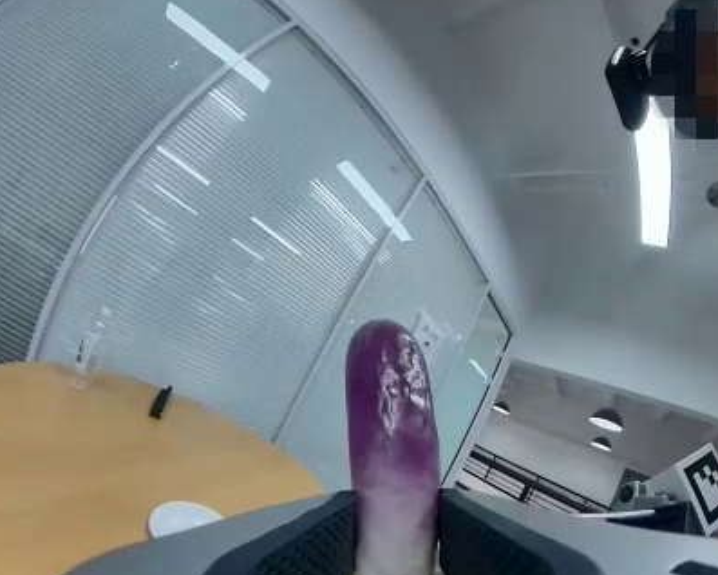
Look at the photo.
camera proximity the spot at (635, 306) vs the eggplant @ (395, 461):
The eggplant @ (395, 461).
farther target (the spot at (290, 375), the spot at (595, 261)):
The spot at (595, 261).
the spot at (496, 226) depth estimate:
7.3 feet.
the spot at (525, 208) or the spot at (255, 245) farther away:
The spot at (525, 208).
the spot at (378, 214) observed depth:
5.0 feet.
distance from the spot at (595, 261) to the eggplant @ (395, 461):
10.2 feet.
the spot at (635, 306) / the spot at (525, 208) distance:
4.8 feet.
